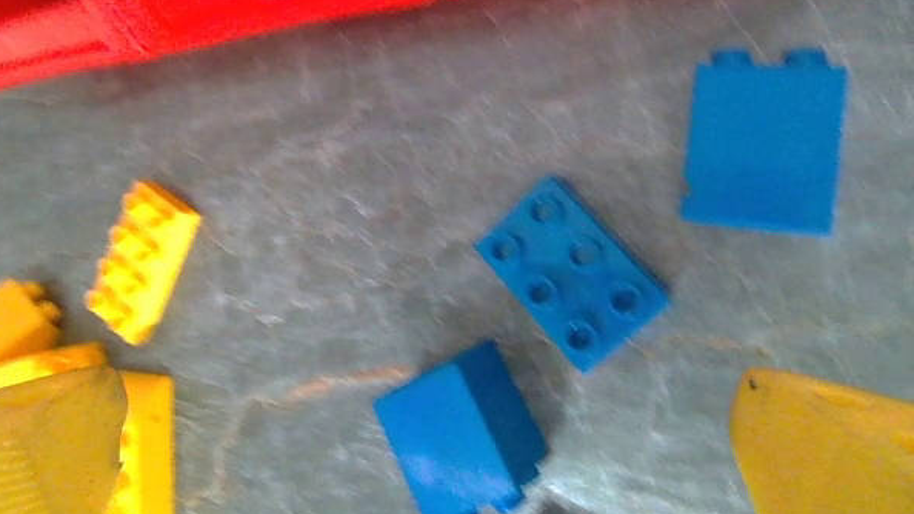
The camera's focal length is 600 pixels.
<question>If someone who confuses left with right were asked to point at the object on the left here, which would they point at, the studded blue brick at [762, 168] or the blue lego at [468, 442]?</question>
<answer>The studded blue brick</answer>
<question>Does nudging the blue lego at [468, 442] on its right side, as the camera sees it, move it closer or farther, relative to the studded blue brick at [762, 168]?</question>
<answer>Farther</answer>
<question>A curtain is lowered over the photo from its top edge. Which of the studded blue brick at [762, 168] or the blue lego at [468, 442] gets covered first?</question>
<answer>The studded blue brick</answer>
